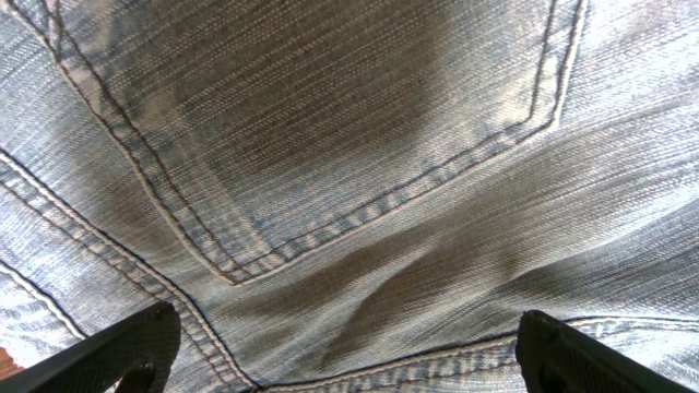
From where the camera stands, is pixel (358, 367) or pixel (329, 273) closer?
pixel (329, 273)
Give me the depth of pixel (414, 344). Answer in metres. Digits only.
0.141
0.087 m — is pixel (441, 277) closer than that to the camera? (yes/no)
no
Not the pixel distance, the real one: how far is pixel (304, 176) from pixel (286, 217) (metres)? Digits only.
0.017
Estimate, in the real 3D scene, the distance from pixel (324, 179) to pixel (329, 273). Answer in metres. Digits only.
0.036
